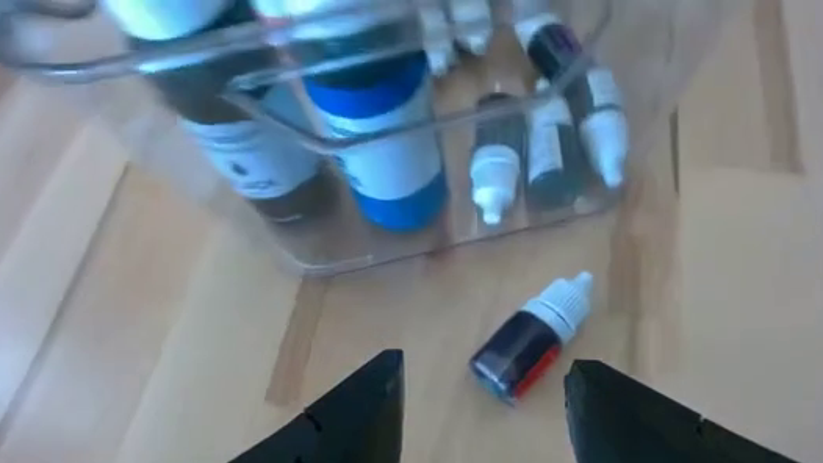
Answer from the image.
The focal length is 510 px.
finger-to-white cap seen at (x=565, y=304) gap (cm) = 6.4
